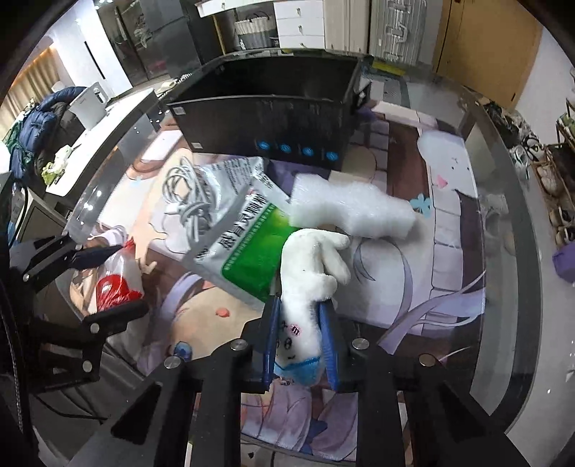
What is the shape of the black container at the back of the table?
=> It is rectangular, with an open top.
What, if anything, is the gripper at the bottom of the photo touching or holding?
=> The gripper at the bottom has its jaws around the lower part of a white object.
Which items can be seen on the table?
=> A black box, packets, white objects and a patterned covering.
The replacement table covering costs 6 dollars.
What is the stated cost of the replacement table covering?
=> 6 dollars.
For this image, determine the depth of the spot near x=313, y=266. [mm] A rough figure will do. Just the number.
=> 120
